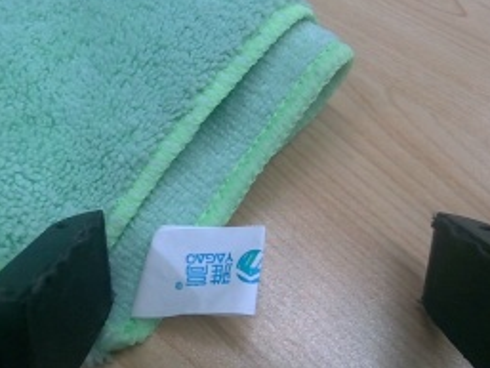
Input: Toward the towel at pixel 48,102: must the white label shift left or right in the frame?
Output: left
Input: Is the 5 centimetres opening of the gripper wide enough for the white label?
Output: yes
Input: From the towel at pixel 48,102, is the white label down or up in the frame?
Output: down
